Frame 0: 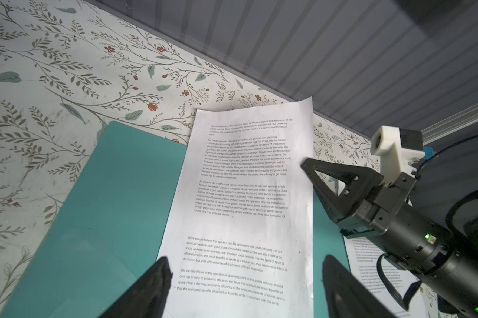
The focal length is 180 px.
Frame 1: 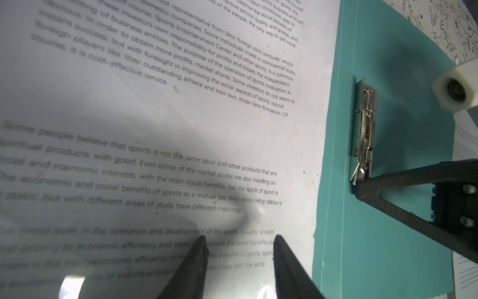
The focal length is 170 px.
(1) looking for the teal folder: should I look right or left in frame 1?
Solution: right
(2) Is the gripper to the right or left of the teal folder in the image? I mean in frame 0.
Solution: right
